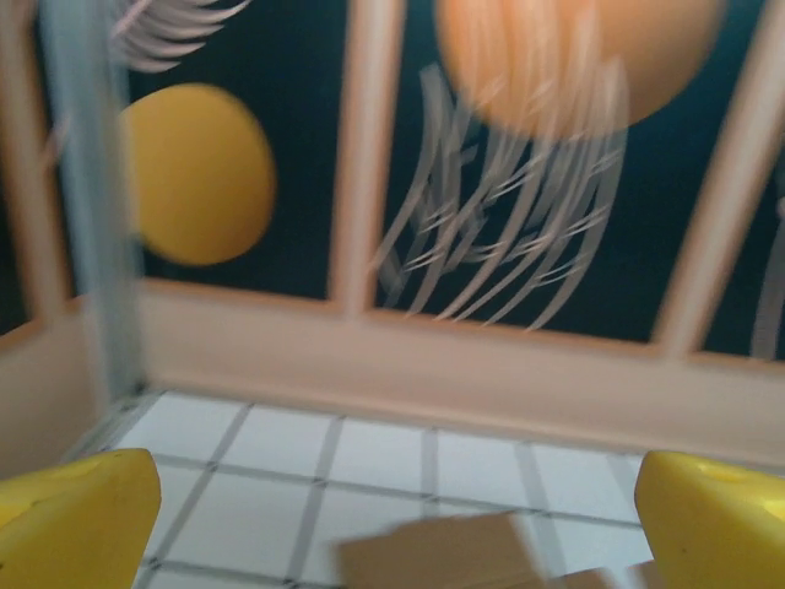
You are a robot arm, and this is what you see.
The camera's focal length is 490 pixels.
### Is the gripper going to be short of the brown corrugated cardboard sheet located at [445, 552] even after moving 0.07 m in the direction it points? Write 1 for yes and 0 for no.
1

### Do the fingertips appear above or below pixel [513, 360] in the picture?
below

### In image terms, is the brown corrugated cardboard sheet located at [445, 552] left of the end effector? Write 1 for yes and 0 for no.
0

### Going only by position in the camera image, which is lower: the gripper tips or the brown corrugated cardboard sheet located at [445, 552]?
the brown corrugated cardboard sheet located at [445, 552]

